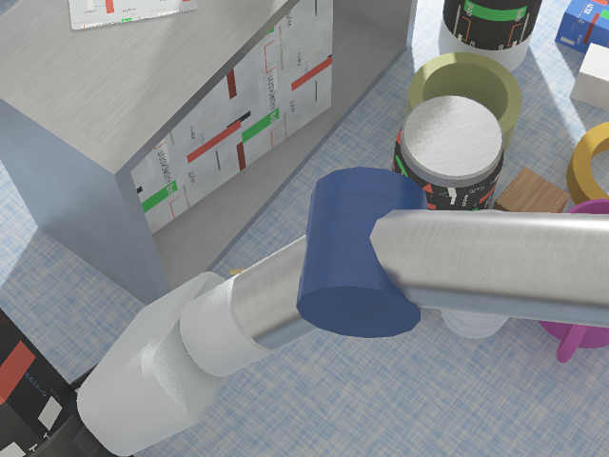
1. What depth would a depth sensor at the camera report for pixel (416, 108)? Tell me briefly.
Roughly 669 mm.
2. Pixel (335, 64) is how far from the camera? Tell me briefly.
Estimated at 855 mm.
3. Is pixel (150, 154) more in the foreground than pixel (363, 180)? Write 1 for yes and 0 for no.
0
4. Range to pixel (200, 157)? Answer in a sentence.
It's about 733 mm away.
